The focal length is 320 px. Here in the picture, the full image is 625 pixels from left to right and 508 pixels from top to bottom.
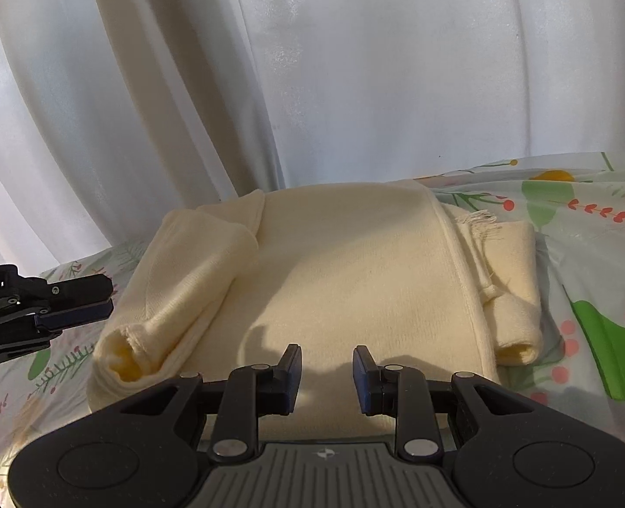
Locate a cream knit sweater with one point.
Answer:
[357, 282]

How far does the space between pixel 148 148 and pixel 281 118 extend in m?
0.19

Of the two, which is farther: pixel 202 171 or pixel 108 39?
pixel 202 171

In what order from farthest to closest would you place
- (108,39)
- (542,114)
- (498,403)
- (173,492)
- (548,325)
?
(542,114) > (108,39) > (548,325) > (498,403) > (173,492)

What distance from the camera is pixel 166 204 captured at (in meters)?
0.45

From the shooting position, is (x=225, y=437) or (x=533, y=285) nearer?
(x=225, y=437)

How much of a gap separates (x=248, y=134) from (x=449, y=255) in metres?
0.29

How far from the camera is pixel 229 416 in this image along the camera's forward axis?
0.216 ft

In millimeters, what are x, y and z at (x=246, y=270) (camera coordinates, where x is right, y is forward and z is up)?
(-53, 257, -13)

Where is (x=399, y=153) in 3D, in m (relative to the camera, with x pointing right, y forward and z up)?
(0.110, 0.395, 0.131)

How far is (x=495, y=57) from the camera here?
0.28 metres

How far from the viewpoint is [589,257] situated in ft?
0.62

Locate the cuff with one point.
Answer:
(122,356)

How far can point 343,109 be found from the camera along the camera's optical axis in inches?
14.22

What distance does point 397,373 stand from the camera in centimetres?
9.0

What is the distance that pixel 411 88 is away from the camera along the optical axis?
0.33m

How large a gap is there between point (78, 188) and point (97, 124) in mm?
131

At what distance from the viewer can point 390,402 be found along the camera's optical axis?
0.09 m

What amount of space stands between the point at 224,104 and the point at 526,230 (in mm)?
357

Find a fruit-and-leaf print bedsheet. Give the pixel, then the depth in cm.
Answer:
[605,295], 16.1 cm
